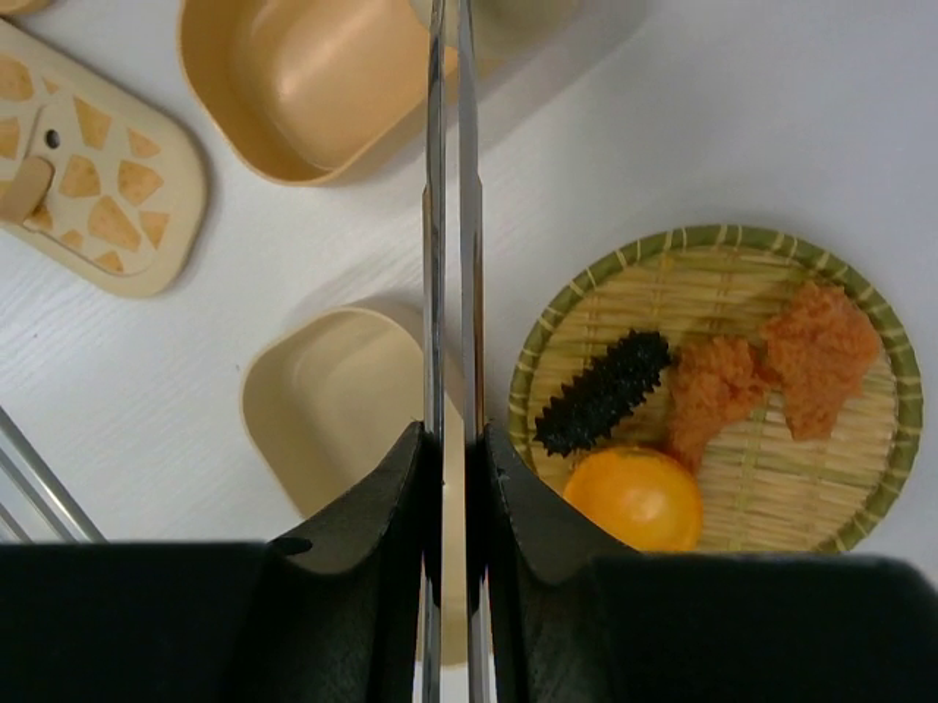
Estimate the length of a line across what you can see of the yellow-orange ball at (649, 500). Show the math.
Real span ~ 6.0 cm
Edge pixels: (581, 461), (701, 530)
Span in the image = sqrt((701 - 581)**2 + (530 - 461)**2) = 138 px
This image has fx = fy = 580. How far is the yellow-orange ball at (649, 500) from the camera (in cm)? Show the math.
Depth = focal length * real span / span in the image = 580 * 6.0 / 138 = 25.2 cm
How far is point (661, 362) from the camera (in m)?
0.26
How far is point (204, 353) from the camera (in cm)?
32.2
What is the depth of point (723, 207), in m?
0.26
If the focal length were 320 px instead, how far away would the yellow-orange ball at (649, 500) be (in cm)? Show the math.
Depth = focal length * real span / span in the image = 320 * 6.0 / 138 = 13.9 cm
